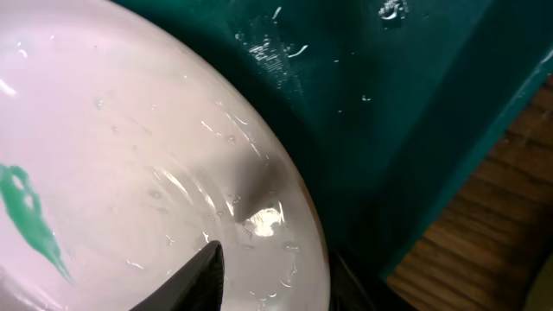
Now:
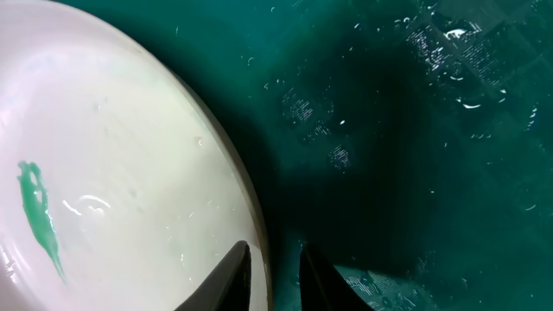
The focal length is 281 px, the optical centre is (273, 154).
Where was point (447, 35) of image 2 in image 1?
out of view
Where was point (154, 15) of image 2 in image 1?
out of view
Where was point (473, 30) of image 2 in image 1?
out of view
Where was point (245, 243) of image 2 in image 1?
on the gripper
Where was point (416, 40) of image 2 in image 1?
out of view
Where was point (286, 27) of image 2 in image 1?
out of view
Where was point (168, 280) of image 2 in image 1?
out of view
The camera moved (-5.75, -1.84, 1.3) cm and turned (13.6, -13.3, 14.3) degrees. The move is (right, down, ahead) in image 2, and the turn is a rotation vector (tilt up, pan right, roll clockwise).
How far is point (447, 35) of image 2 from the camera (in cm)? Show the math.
Same point in image 1: out of view, so can't triangulate
Depth: about 7.6 cm
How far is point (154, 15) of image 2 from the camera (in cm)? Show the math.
Same point in image 1: out of view, so can't triangulate
Depth: about 10.2 cm
